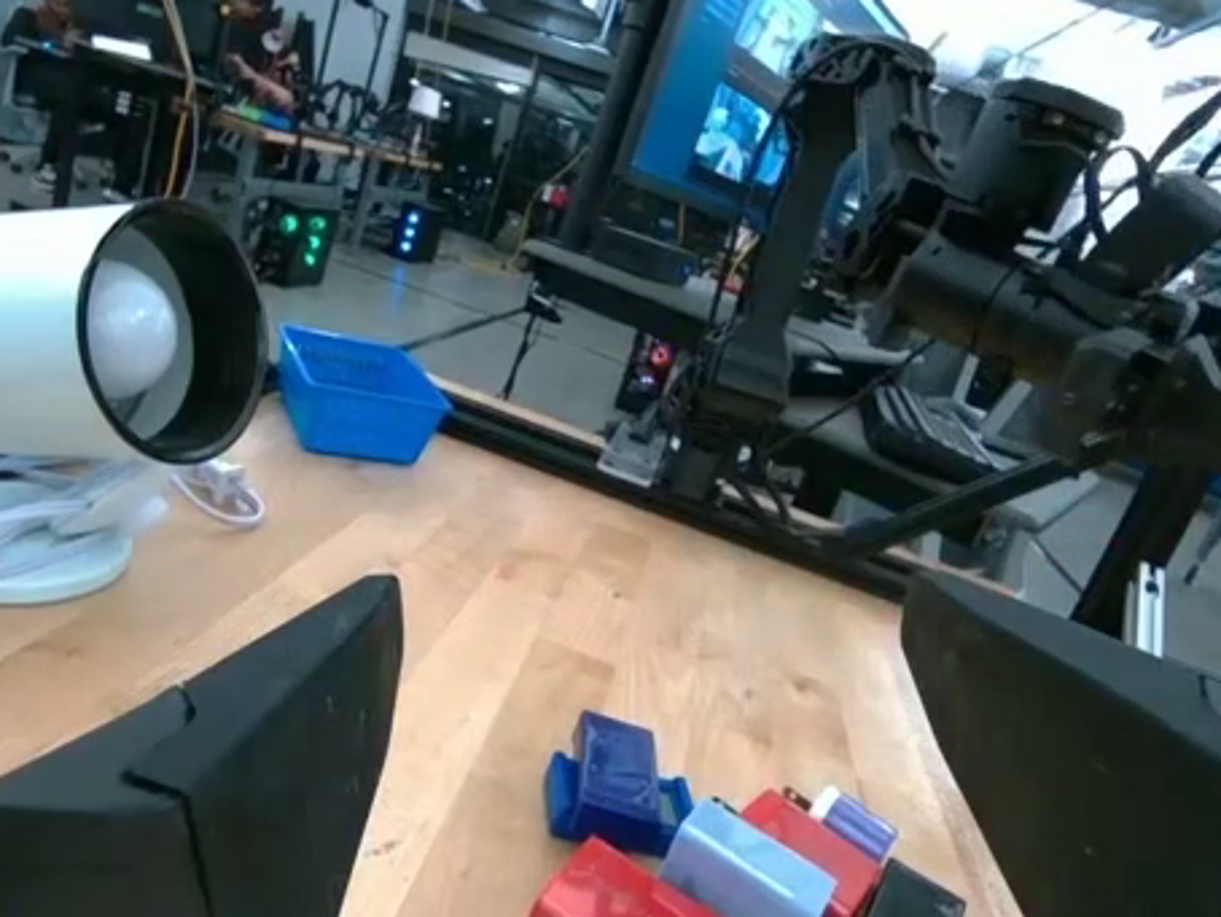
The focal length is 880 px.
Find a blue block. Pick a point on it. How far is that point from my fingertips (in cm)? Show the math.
Where the fingertips would meet: pixel (649, 603), depth ≈ 11.0 cm
Blue block: pixel (611, 802), depth ≈ 33.5 cm
Ahead = object depth - fingertip depth = 33.5 - 11.0 = 22.5 cm
Right of the fingertips ≈ 0.7 cm
Down from the fingertips ≈ 11.7 cm
Total distance = √(ahead² + right² + down²) = √(22.5² + 0.7² + 11.7²) = 25.4 cm
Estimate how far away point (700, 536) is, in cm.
73.5
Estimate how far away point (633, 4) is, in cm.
110.4
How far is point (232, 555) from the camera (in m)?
0.473
